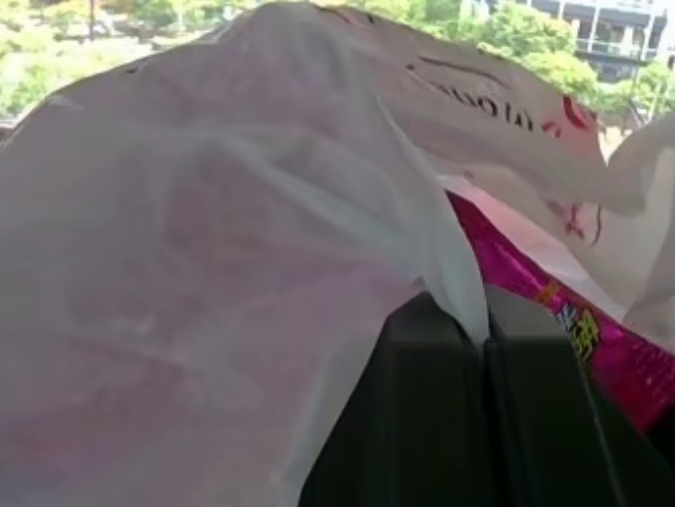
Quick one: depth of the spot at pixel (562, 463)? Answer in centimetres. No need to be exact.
~6 centimetres.
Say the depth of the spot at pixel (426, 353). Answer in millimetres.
~74 millimetres.
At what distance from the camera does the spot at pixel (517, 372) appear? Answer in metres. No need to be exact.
~0.07 metres.
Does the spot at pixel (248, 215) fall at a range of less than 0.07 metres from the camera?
Nope.
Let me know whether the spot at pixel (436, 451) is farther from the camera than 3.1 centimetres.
Yep.
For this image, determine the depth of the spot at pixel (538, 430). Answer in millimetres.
~66 millimetres.
